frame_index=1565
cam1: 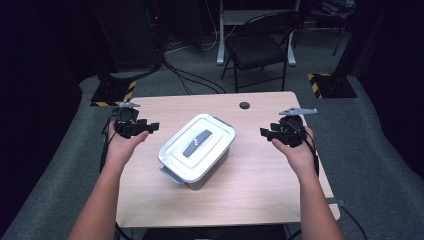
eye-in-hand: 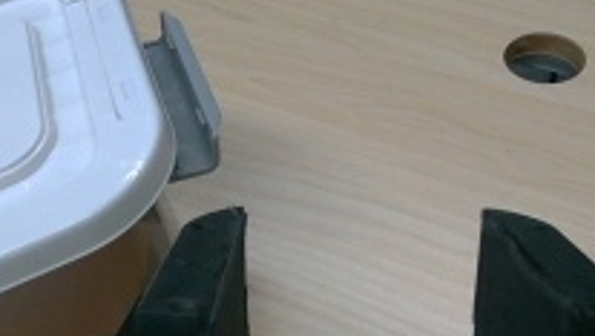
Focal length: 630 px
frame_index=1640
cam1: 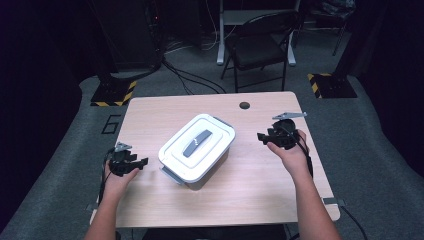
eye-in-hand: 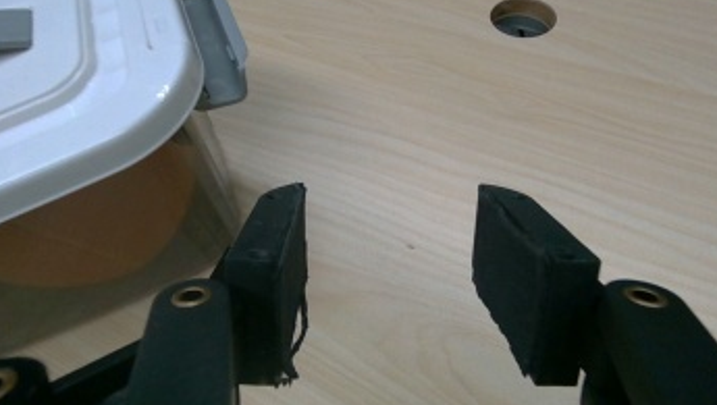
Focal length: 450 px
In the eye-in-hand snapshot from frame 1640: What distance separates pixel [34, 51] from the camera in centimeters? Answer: 17.0 cm
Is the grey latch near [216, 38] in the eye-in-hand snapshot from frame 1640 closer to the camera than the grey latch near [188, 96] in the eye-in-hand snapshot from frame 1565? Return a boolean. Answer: True
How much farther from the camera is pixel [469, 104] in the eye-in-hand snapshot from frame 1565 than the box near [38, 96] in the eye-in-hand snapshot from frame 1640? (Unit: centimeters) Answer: 22.7 cm
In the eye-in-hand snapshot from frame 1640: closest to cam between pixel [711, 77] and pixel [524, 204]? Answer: Pixel [524, 204]
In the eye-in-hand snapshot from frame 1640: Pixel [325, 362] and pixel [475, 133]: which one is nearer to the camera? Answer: Pixel [325, 362]
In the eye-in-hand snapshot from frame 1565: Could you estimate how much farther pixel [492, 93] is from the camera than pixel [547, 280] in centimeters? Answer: 30.9 cm
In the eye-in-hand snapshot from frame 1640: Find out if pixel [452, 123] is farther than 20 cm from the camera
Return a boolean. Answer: True
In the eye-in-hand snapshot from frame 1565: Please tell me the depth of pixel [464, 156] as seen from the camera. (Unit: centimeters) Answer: 35.7 cm
